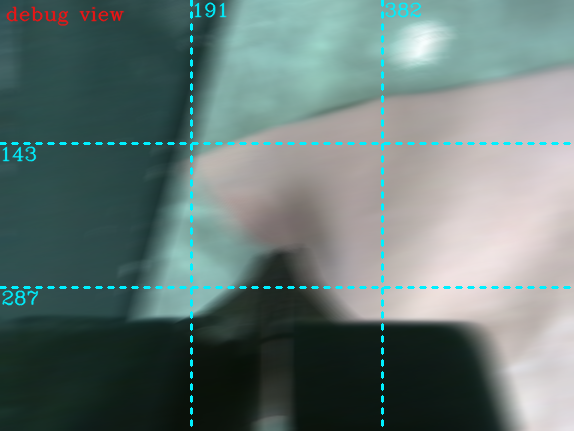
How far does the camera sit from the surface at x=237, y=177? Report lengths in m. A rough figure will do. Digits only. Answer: 0.14
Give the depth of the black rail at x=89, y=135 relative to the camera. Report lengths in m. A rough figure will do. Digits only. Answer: 0.14
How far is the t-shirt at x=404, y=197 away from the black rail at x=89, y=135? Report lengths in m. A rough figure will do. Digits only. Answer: 0.13
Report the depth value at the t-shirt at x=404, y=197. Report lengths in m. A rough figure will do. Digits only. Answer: 0.14
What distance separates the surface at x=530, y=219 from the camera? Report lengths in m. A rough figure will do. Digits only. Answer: 0.14
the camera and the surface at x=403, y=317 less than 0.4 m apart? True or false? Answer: True
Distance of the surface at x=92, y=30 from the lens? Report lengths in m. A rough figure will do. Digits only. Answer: 0.12
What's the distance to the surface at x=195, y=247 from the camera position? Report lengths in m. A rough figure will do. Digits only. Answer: 0.16
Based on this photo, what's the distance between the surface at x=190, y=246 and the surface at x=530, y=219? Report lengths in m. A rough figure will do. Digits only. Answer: 0.14
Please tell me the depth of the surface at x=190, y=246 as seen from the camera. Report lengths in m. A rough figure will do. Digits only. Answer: 0.16
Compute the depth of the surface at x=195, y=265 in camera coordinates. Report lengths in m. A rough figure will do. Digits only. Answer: 0.16
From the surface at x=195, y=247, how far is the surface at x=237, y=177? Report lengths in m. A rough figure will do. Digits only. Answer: 0.04
